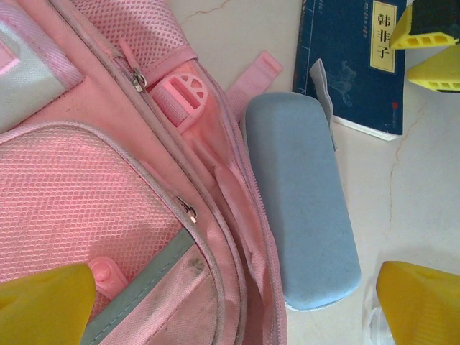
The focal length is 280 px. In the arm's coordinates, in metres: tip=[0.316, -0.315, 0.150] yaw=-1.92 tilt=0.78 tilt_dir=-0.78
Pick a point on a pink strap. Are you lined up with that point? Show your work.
Pink strap: pixel (259, 75)
Spot straight below the gripper: (195, 266)
Error right in the picture ≈ 0.077 m
Error up in the picture ≈ 0.165 m
Picture right, in the arm's axes = (cos(yaw), sin(yaw)) = (cos(-1.92), sin(-1.92)) = (-0.342, -0.940)
Picture up, in the arm's axes = (-sin(yaw), cos(yaw)) = (0.940, -0.342)
Move = error right × picture right + error up × picture up = 0.077 × (-0.342, -0.940) + 0.165 × (0.940, -0.342) = (0.129, -0.129) m
Goal = tip + move = (0.316, -0.315) + (0.129, -0.129) = (0.445, -0.444) m
Distance to move = √(0.129² + (-0.129)²) = 0.182 m
Lined up (within 0.02 m)? 0.182 ≥ 0.02, so no
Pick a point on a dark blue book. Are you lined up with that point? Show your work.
Dark blue book: pixel (347, 34)
Spot straight below the gripper: (195, 266)
Error right in the picture ≈ 0.182 m
Error up in the picture ≈ 0.233 m
Picture right, in the arm's axes = (cos(yaw), sin(yaw)) = (cos(-1.92), sin(-1.92)) = (-0.342, -0.940)
Picture up, in the arm's axes = (-sin(yaw), cos(yaw)) = (0.940, -0.342)
Move = error right × picture right + error up × picture up = 0.182 × (-0.342, -0.940) + 0.233 × (0.940, -0.342) = (0.157, -0.251) m
Goal = tip + move = (0.316, -0.315) + (0.157, -0.251) = (0.473, -0.566) m
Distance to move = √(0.157² + (-0.251)²) = 0.296 m
Lined up (within 0.02 m)? 0.296 ≥ 0.02, so no
